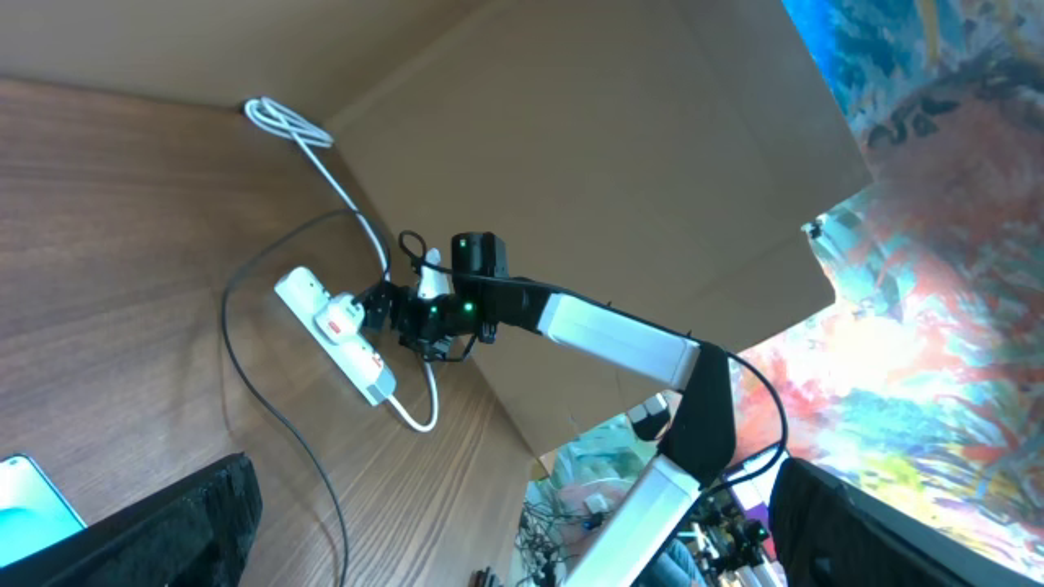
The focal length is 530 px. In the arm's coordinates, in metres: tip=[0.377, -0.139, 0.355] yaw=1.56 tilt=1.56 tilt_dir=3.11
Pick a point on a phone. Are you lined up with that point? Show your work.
Phone: pixel (41, 520)
Going straight down, the gripper lands: below the image
Offset right in the image ≈ -0.005 m
Offset up in the image ≈ 0.156 m
Image right, in the arm's axes = (cos(yaw), sin(yaw)) = (cos(1.56), sin(1.56)) = (0.011, 1.000)
Image up, in the arm's axes = (-sin(yaw), cos(yaw)) = (-1.000, 0.011)
Move = offset right × image right + offset up × image up = -0.005 × (0.011, 1.000) + 0.156 × (-1.000, 0.011) = (-0.156, -0.003) m
Goal = tip + move = (0.377, -0.139) + (-0.156, -0.003) = (0.221, -0.142) m
Distance to move = √((-0.156)² + (-0.003)²) = 0.156 m
Lined up (within 0.02 m)? 0.156 ≥ 0.02, so no
